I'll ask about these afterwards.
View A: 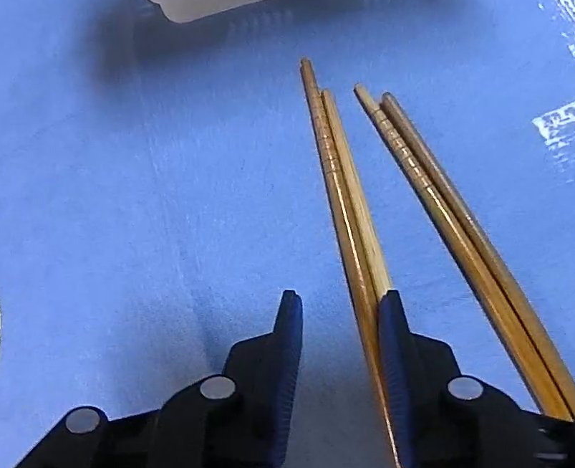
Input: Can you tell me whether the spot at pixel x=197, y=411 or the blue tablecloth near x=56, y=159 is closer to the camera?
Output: the spot at pixel x=197, y=411
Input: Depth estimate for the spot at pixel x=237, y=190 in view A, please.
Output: 147 millimeters
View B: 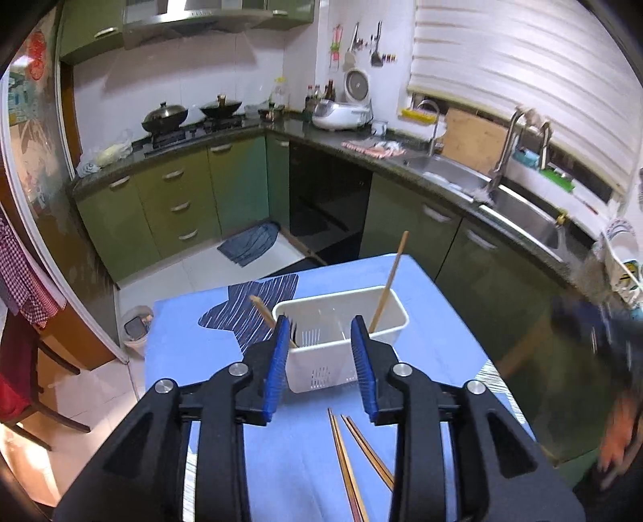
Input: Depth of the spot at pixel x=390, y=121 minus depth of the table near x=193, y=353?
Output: 933 millimeters
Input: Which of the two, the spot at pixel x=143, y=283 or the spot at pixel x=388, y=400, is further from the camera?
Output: the spot at pixel x=143, y=283
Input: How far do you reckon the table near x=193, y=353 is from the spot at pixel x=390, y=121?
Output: 1545 millimeters
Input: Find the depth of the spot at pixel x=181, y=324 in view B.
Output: 418 millimeters
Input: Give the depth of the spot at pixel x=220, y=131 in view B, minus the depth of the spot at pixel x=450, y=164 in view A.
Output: 1171 millimeters
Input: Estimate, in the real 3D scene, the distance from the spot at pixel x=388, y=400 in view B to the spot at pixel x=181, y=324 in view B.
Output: 461 millimeters
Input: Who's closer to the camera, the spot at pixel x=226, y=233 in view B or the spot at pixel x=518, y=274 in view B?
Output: the spot at pixel x=518, y=274 in view B
